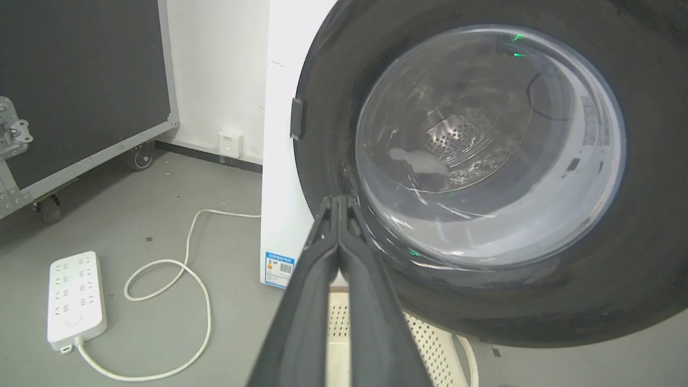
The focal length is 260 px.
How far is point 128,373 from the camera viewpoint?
474mm

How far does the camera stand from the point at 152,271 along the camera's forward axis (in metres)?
0.668

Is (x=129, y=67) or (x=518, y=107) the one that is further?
(x=129, y=67)

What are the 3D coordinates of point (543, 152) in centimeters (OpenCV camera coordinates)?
(32.2, -5.6, 40.9)

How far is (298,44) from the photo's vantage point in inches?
14.77

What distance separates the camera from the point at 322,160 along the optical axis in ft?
1.410

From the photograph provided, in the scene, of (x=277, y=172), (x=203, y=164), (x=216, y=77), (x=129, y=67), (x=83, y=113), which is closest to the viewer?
(x=277, y=172)

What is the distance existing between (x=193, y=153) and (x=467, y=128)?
1.147 m

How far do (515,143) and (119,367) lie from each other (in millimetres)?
825

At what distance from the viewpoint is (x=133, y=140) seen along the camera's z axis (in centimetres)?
90.1

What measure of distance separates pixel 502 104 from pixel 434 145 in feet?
0.388

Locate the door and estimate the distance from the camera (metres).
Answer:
[484, 151], 0.442 metres

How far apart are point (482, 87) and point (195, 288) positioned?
29.42 inches

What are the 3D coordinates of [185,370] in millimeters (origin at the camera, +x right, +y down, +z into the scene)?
(-303, 355, 495)

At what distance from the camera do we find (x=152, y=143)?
105.9 centimetres

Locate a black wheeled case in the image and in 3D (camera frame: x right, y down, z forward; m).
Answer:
[80, 91], at (-0.701, -0.260, 0.671)

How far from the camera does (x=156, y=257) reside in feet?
2.320

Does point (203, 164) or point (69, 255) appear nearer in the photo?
point (69, 255)

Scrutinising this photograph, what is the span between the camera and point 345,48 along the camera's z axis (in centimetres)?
35.1
